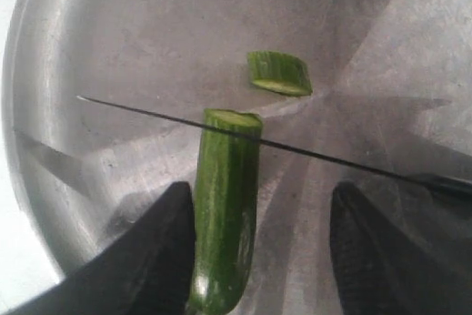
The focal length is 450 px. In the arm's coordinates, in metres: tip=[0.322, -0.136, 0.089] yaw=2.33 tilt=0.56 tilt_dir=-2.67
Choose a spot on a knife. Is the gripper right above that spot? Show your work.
Knife: at (332, 159)
Where the gripper would land: (237, 202)
Error right in the picture ≈ 0.045 m
Error up in the picture ≈ 0.017 m
Picture right, in the arm's axes = (cos(yaw), sin(yaw)) = (cos(2.33), sin(2.33)) = (-0.688, 0.725)
Picture up, in the arm's axes = (-sin(yaw), cos(yaw)) = (-0.725, -0.688)
Move = error right × picture right + error up × picture up = 0.045 × (-0.688, 0.725) + 0.017 × (-0.725, -0.688) = (-0.043, 0.021) m
New position = tip + move = (0.322, -0.136) + (-0.043, 0.021) = (0.279, -0.115) m
Length of the move = √((-0.043)² + 0.021²) = 0.048 m
Lined up (within 0.02 m)? 0.048 ≥ 0.02, so no
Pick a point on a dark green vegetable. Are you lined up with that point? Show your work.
Dark green vegetable: at (225, 216)
Where the gripper would land: (237, 202)
Error right in the picture ≈ -0.005 m
Error up in the picture ≈ -0.005 m
Picture right, in the arm's axes = (cos(yaw), sin(yaw)) = (cos(2.33), sin(2.33)) = (-0.688, 0.725)
Picture up, in the arm's axes = (-sin(yaw), cos(yaw)) = (-0.725, -0.688)
Move = error right × picture right + error up × picture up = -0.005 × (-0.688, 0.725) + (-0.005) × (-0.725, -0.688) = (0.007, 0.000) m
New position = tip + move = (0.322, -0.136) + (0.007, 0.000) = (0.329, -0.136) m
Length of the move = √(0.007² + 0.000²) = 0.007 m
Lined up (within 0.02 m)? 0.007 < 0.02, so yes
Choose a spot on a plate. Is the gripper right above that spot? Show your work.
Plate: at (441, 34)
Where the gripper would land: (237, 202)
Error right in the picture ≈ 0.100 m
Error up in the picture ≈ 0.078 m
Picture right, in the arm's axes = (cos(yaw), sin(yaw)) = (cos(2.33), sin(2.33)) = (-0.688, 0.725)
Picture up, in the arm's axes = (-sin(yaw), cos(yaw)) = (-0.725, -0.688)
Move = error right × picture right + error up × picture up = 0.100 × (-0.688, 0.725) + 0.078 × (-0.725, -0.688) = (-0.125, 0.019) m
New position = tip + move = (0.322, -0.136) + (-0.125, 0.019) = (0.197, -0.117) m
Length of the move = √((-0.125)² + 0.019²) = 0.126 m
Lined up (within 0.02 m)? 0.126 ≥ 0.02, so no
